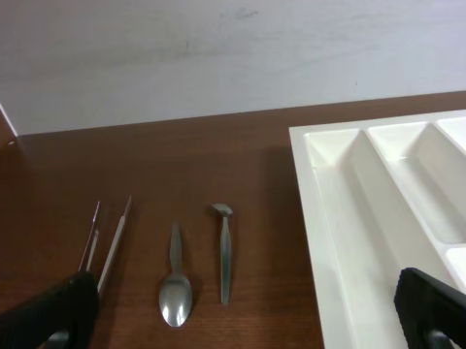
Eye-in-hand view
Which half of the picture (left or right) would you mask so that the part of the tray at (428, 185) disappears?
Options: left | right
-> right
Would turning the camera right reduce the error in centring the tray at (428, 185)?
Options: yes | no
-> yes
